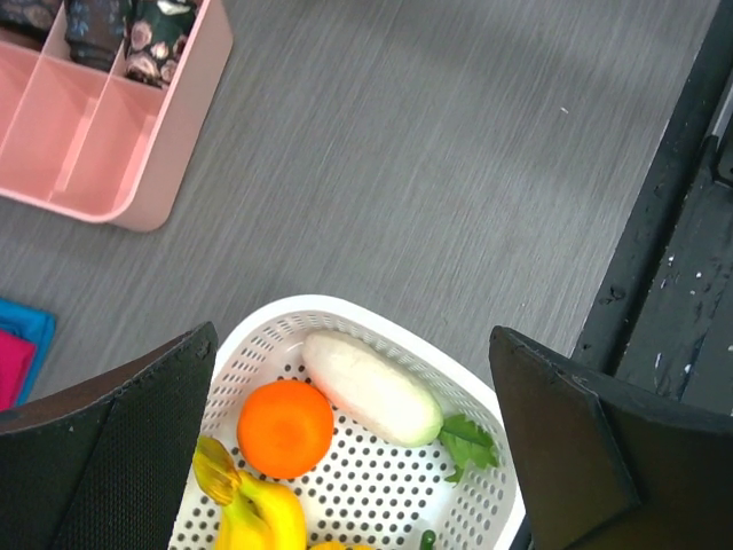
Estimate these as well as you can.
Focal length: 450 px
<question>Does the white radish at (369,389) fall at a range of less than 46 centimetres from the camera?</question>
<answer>yes</answer>
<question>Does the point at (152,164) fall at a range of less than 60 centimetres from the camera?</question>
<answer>yes</answer>
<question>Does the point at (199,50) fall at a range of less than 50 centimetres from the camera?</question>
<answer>yes</answer>
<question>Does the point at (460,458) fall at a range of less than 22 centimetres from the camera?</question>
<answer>no</answer>
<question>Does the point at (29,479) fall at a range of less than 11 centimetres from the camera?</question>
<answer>yes</answer>
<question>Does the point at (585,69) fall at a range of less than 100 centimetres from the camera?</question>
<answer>yes</answer>
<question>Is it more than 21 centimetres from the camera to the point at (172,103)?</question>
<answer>yes</answer>
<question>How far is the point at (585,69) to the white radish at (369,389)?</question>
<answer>approx. 37.1 centimetres</answer>
